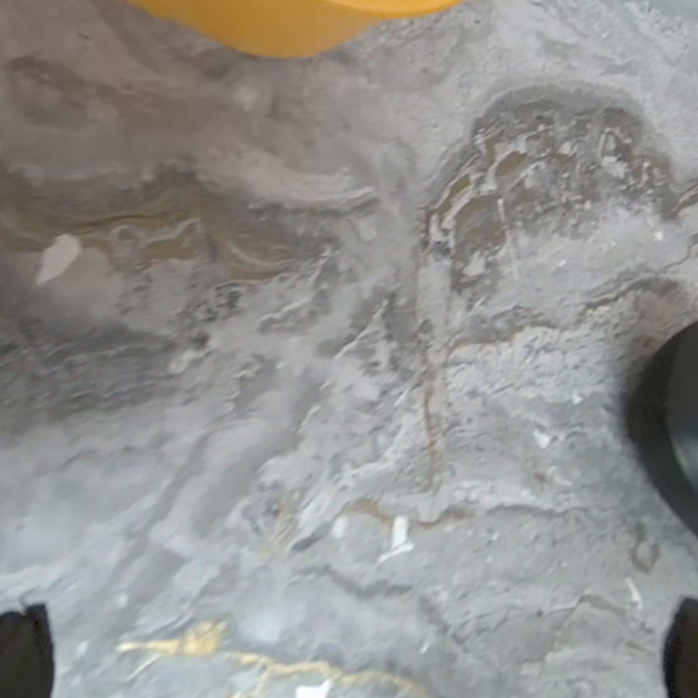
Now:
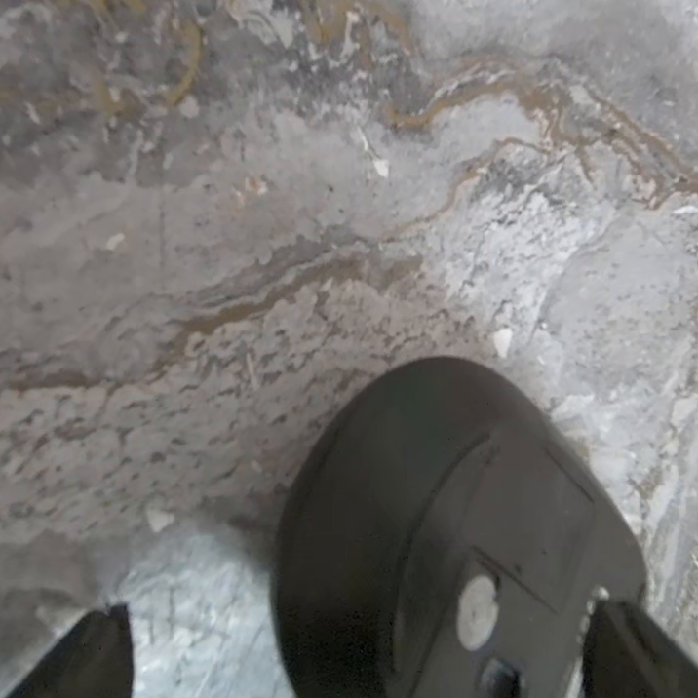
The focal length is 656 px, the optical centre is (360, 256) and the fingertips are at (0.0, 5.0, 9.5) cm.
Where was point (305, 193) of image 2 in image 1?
[630, 247]
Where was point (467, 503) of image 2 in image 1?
out of view
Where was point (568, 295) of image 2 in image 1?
out of view
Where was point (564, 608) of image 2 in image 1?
out of view
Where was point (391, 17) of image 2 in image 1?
[660, 163]
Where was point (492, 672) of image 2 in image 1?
out of view
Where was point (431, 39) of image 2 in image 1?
[677, 174]
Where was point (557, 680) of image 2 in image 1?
out of view
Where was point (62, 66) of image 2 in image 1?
[547, 187]
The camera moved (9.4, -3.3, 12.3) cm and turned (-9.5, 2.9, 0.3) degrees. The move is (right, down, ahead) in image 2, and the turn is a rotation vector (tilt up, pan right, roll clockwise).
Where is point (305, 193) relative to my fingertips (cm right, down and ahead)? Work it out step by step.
In image 1: (630, 247)
Lens distortion: small
Corrected for the turn = (630, 247) rotated by (9.5, -2.9, -0.3) degrees = (596, 137)
Disparity in x = 596 - 305 = 291 px
Pixels from centre = 596 - 360 = 236 px
Depth = (focal length * move right - pixels from centre * move ahead) / disparity = (656 * 9.4 - 236 * 12.3) / 291 = (6166.4 - 2902.8) / 291 = 3263.6 / 291 = 11.2 cm
Right of the camera = (x - centre x) * depth / focal length = (305 - 360) * 11.2 / 656 = -0.9 cm
Down from the camera = (y - centre y) * depth / focal length = (193 - 256) * 11.2 / 656 = -1.1 cm
From the fingertips = (right, down, depth) - fingertips = (-0.9, -1.1, 11.2) - (0.0, 5.0, 9.5) = (-0.9, -6.1, 1.7) cm
Between the fingers? no
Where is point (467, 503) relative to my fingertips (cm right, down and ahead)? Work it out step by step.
In image 1: out of view, so can't triangulate
Depth: about 10.2 cm
Right of the camera: about 1.7 cm
Down from the camera: about 3.6 cm
From the fingertips = (right, down, depth) - fingertips = (1.7, 3.6, 10.2) - (0.0, 5.0, 9.5) = (1.7, -1.4, 0.7) cm
Between the fingers? maybe
